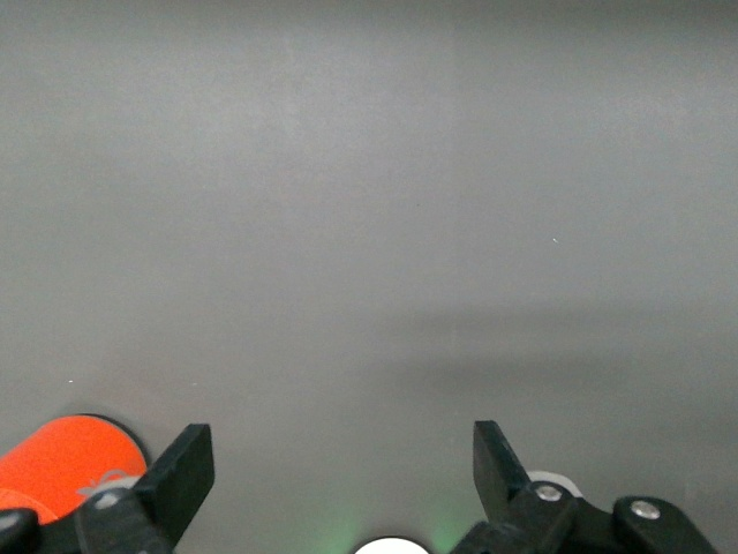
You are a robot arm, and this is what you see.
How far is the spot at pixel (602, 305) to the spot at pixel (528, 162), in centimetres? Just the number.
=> 22.6
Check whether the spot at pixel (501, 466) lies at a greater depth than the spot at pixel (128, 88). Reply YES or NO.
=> NO
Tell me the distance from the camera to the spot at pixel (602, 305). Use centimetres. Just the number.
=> 62.3
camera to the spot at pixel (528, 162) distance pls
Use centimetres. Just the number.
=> 58.7
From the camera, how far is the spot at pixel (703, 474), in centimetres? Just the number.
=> 67.2
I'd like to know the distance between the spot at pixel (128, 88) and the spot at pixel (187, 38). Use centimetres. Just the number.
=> 10.2
